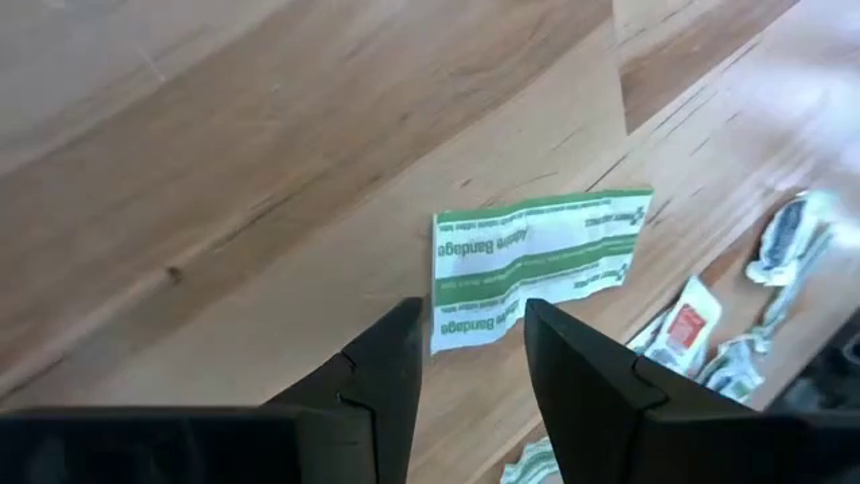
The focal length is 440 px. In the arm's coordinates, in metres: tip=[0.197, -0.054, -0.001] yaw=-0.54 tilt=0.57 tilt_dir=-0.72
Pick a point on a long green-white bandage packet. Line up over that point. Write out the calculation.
Long green-white bandage packet: pixel (540, 257)
Going straight down, the gripper lands at: (462, 313)
Error right in the image ≈ 0.026 m
Error up in the image ≈ 0.010 m
Image right, in the arm's axes = (cos(yaw), sin(yaw)) = (cos(-0.54), sin(-0.54)) = (0.858, -0.514)
Image up, in the arm's axes = (-sin(yaw), cos(yaw)) = (0.514, 0.858)
Move = error right · image right + error up · image up = 0.026 · (0.858, -0.514) + 0.010 · (0.514, 0.858) = (0.027, -0.005) m
Goal = tip + move = (0.197, -0.054) + (0.027, -0.005) = (0.224, -0.059) m
Length of the move = √(0.027² + (-0.005)²) = 0.027 m
Lined up to begin with (within 0.02 m)? 0.027 ≥ 0.02, so no
